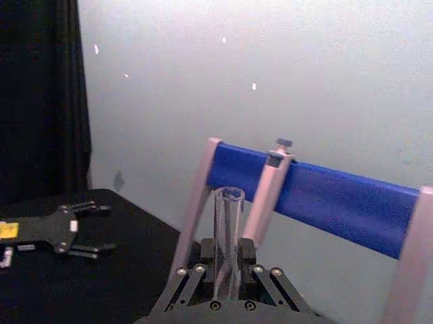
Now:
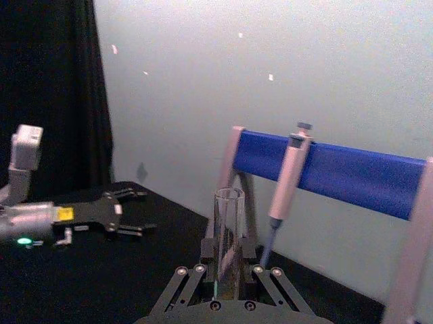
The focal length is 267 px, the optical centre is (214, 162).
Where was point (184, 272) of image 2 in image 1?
on the gripper
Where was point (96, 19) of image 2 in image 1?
[78, 17]
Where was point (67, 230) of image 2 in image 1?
[8, 250]
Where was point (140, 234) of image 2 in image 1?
[95, 256]
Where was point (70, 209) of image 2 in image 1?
[15, 225]
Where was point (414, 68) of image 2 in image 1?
[406, 84]
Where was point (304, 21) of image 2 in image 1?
[291, 27]
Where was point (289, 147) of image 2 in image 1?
[266, 166]
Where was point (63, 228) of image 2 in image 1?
[3, 248]
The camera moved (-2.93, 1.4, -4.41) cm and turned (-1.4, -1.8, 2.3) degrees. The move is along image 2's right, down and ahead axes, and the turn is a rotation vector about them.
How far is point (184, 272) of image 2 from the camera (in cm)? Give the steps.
In image 1: it moves with the camera, so can't triangulate
Depth ≈ 13.4 cm
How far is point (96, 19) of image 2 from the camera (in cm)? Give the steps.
In image 1: (78, 17)
Lens distortion: small
Without the rotation = (78, 17) rotated by (1.4, 1.8, -2.3) degrees = (81, 16)
Parallax in x = 81 − 96 = -15 px
Pixels from centre = 81 − 214 = -133 px
Depth = (focal length × move right − pixels from centre × move ahead) / parallax = (267 × (-2.93) − (-133) × (-4.41)) / (-15) = (-782.31 − 586.53) / (-15) = -1368.84 / (-15) = 91.3 cm
